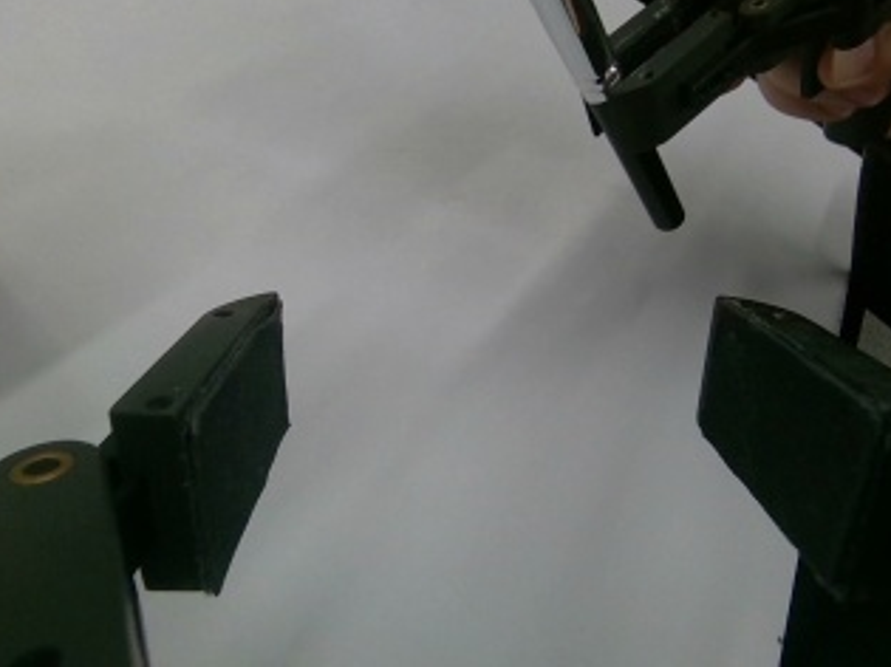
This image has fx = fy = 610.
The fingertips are 3.9 inches off the table.
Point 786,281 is 0.0 inches above the table.
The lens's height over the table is 7.3 inches.
